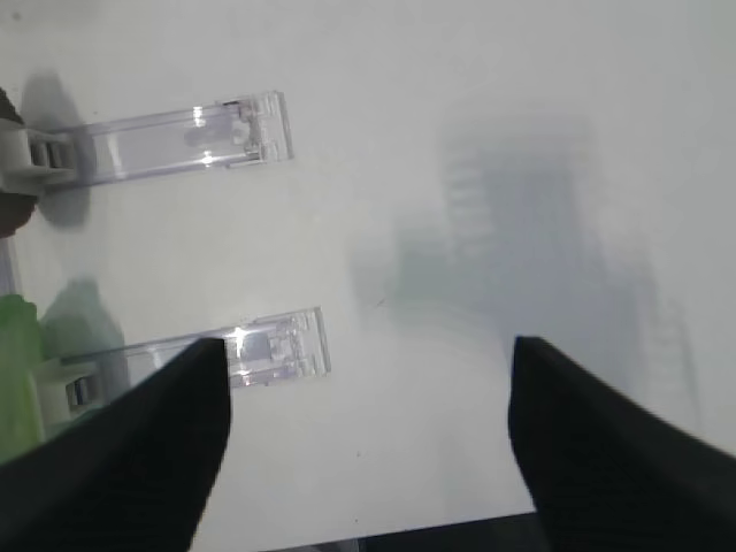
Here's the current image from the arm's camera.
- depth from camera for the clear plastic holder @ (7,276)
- About 320 millimeters
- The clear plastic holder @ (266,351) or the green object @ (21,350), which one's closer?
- The green object
